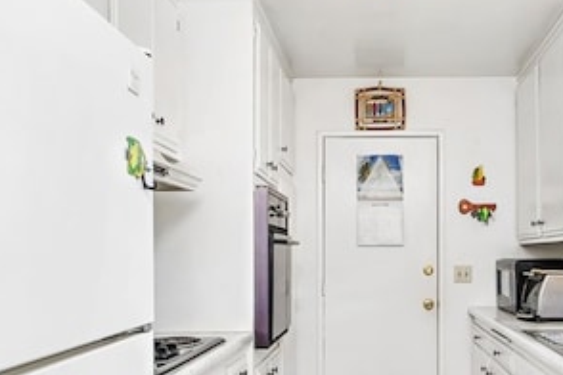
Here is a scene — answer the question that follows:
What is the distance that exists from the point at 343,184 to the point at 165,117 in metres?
1.76

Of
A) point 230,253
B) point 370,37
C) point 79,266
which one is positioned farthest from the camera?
point 370,37

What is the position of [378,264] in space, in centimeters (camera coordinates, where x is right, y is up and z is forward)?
(66, -52, 381)

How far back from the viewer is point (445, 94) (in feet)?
12.6

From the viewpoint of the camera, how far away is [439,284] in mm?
3709

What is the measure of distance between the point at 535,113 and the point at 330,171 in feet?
4.50

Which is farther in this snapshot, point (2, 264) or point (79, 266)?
point (79, 266)

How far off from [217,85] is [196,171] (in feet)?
1.35

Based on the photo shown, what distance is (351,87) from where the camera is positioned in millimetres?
3981

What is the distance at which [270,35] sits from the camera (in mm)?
3225

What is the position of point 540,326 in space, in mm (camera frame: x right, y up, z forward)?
(1247, -662, 2572)

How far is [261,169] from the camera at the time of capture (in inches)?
114

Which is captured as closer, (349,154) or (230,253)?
(230,253)

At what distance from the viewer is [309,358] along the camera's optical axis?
3777 mm

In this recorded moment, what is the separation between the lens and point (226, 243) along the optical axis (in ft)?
8.98

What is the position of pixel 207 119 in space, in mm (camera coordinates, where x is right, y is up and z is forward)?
(-321, 301, 2837)

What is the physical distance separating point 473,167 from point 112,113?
10.2ft

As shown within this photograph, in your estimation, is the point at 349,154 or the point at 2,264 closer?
the point at 2,264

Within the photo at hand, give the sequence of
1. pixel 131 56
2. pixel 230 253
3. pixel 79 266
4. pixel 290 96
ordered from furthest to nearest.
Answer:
pixel 290 96 → pixel 230 253 → pixel 131 56 → pixel 79 266

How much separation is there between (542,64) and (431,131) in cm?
90

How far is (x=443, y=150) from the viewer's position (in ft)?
12.4

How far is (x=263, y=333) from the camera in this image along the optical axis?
2628mm

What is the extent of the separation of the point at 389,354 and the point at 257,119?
1855mm
